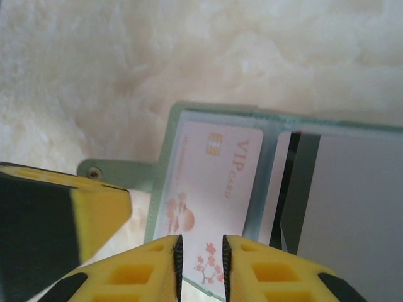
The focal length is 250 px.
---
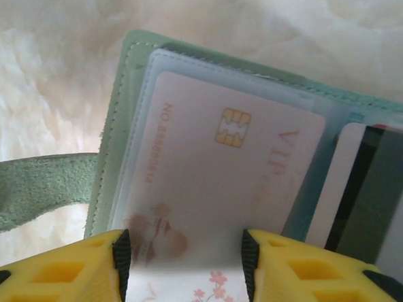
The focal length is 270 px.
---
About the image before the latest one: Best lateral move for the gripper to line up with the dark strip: right.
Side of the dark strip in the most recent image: right.
